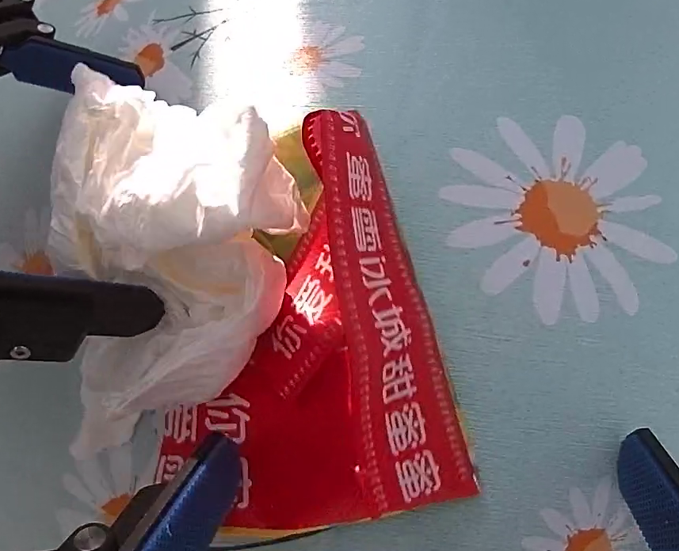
Has the flattened red wrapper at [344, 362] got more than 220mm of space between it and the camera? Answer yes or no.
=> No.
Estimate depth: the spot at pixel [446, 24].
=> 154mm.
Which is nearest the camera out of the spot at pixel [442, 331] and the spot at pixel [411, 60]?
=> The spot at pixel [442, 331], I think.
